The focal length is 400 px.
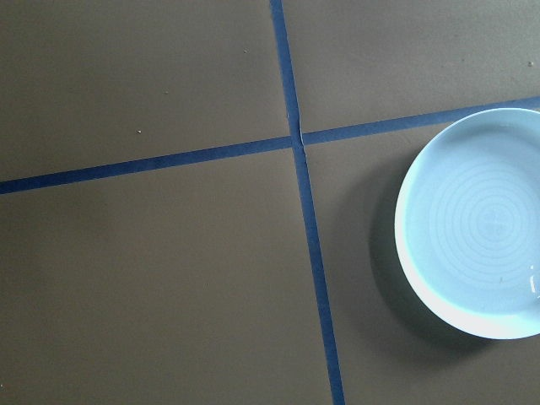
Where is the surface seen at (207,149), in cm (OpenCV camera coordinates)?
(-5.2, -5.0, 33.1)

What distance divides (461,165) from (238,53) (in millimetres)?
206

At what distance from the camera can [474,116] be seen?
0.313m

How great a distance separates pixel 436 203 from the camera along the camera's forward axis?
1.080 ft

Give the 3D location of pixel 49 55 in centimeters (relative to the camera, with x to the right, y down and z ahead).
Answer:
(-18.1, -12.7, 32.5)

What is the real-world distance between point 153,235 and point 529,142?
1.049ft

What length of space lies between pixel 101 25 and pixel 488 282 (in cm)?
38.4

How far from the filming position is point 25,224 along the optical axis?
1.081 ft

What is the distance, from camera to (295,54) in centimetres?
33.1

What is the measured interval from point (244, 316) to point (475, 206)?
0.214 meters

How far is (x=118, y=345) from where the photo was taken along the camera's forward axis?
33.4 cm

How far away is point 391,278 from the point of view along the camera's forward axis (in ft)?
1.107

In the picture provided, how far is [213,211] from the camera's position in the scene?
1.091 ft

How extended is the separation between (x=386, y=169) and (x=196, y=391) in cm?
24.8

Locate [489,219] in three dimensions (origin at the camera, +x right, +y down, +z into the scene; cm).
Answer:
(18.4, 0.8, 33.2)

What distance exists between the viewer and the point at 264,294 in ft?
1.101

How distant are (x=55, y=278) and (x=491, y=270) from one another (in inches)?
14.34

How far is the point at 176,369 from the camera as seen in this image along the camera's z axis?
1.102 feet
